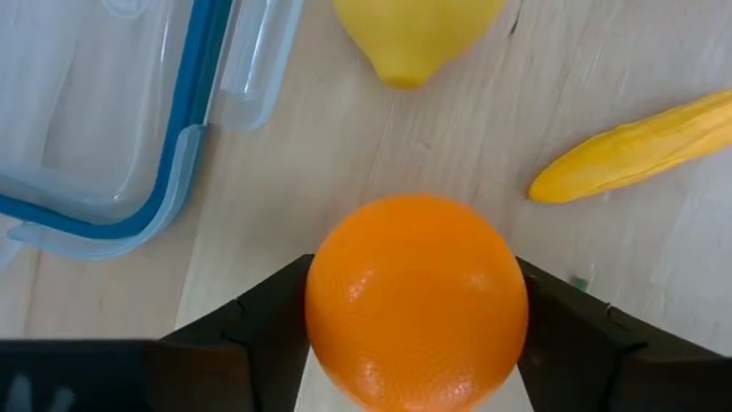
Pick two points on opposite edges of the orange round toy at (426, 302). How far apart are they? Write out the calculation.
Actual size ≈ 4.5 cm
Opposite edges: (305, 304), (526, 301)
Size in pixels = √((526 - 305)² + (304 - 301)²) = 221 px
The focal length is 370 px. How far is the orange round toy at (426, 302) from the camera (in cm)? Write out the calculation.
Distance = focal length · actual size / size in pixels = 370 · 4.5 / 221 = 7.5 cm
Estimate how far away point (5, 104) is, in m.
0.097
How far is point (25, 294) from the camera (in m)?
0.106
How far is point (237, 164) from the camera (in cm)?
10.3
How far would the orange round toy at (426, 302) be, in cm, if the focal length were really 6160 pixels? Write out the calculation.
Distance = focal length · actual size / size in pixels = 6160 · 4.5 / 221 = 125.4 cm
